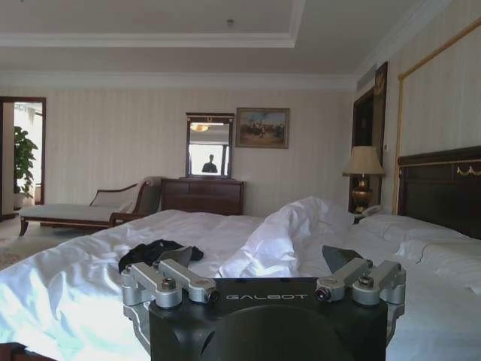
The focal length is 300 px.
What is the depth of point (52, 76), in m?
4.642
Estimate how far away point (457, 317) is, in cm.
88.4
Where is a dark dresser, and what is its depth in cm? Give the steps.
Location: (188, 195)
Opposite edges: (162, 194), (243, 197)
Apparent size = √((243 - 162)² + (197 - 194)²) = 81 px
True size ≈ 112.2 cm
Depth = focal length × true size / apparent size = 300 × 112.2 / 81 = 415.6 cm
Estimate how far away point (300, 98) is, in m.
4.387
